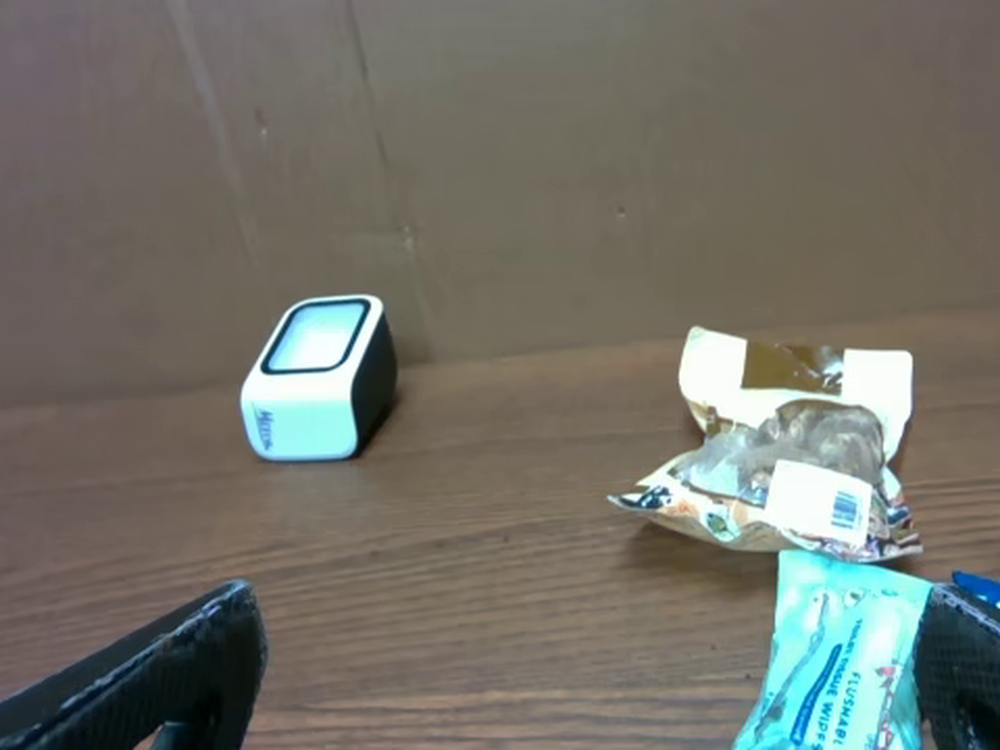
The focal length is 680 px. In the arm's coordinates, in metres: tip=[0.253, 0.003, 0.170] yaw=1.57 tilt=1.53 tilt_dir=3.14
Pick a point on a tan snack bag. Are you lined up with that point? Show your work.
Tan snack bag: pixel (796, 446)
Going straight down, the gripper lands: below the image
Error right in the image ~ 0.104 m
Error up in the image ~ 0.261 m
Image right, in the arm's axes = (cos(yaw), sin(yaw)) = (cos(1.57), sin(1.57)) = (0.001, 1.000)
Image up, in the arm's axes = (-sin(yaw), cos(yaw)) = (-1.000, 0.001)
Move = error right * image right + error up * image up = 0.104 * (0.001, 1.000) + 0.261 * (-1.000, 0.001) = (-0.261, 0.104) m
Goal = tip + move = (0.253, 0.003) + (-0.261, 0.104) = (-0.008, 0.107) m
Distance to move = sqrt((-0.261)**2 + 0.104**2) = 0.281 m
Lined up (within 0.02 m)? 0.281 >= 0.02, so no
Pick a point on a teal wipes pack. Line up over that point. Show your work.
Teal wipes pack: pixel (844, 657)
Going straight down, the gripper lands: below the image
Error right in the image ~ 0.081 m
Error up in the image ~ 0.110 m
Image right, in the arm's axes = (cos(yaw), sin(yaw)) = (cos(1.57), sin(1.57)) = (0.001, 1.000)
Image up, in the arm's axes = (-sin(yaw), cos(yaw)) = (-1.000, 0.001)
Move = error right * image right + error up * image up = 0.081 * (0.001, 1.000) + 0.110 * (-1.000, 0.001) = (-0.110, 0.081) m
Goal = tip + move = (0.253, 0.003) + (-0.110, 0.081) = (0.143, 0.084) m
Distance to move = sqrt((-0.110)**2 + 0.081**2) = 0.137 m
Lined up to begin with (within 0.02 m)? 0.137 >= 0.02, so no
